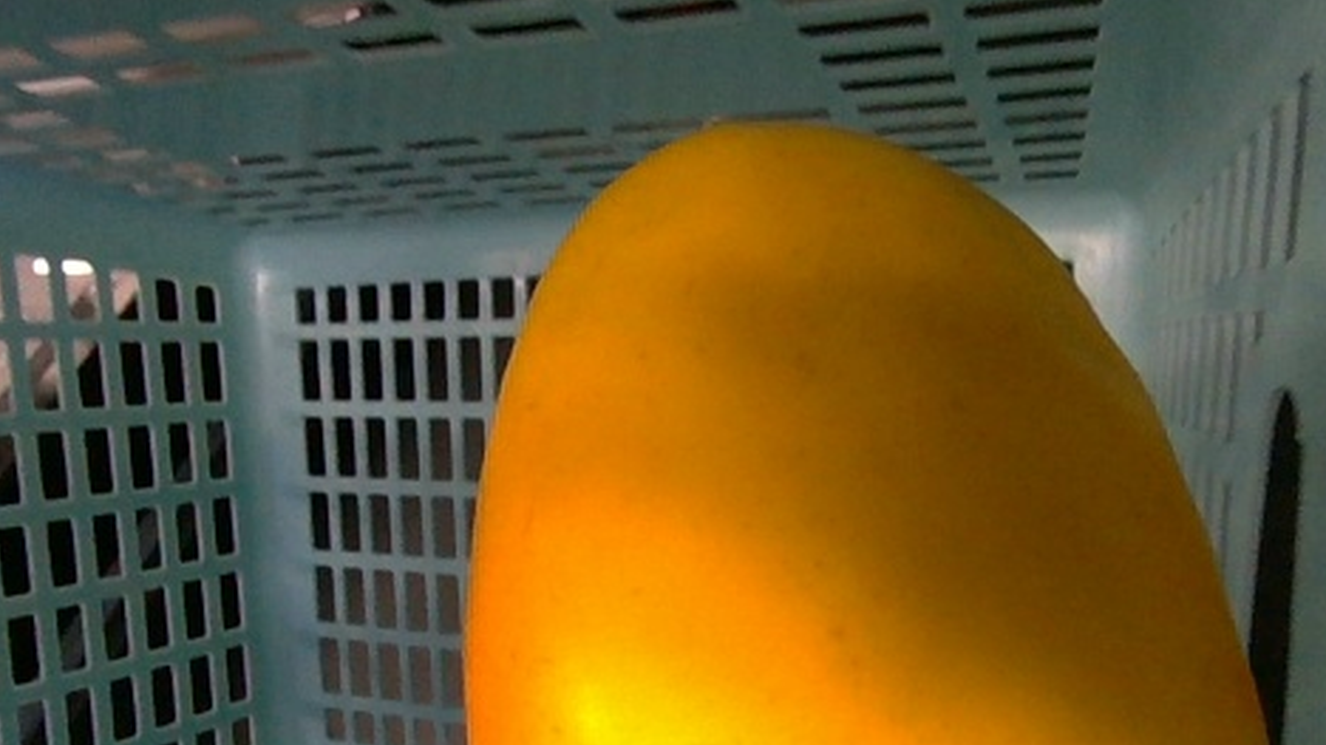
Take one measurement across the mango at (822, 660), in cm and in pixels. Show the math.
True span: about 5.0 cm
Endpoints: (466, 660), (1245, 660)
Apparent span = 1245 - 466 = 779 px
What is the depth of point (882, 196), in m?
0.075
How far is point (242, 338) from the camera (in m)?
0.387
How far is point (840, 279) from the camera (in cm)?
7.0
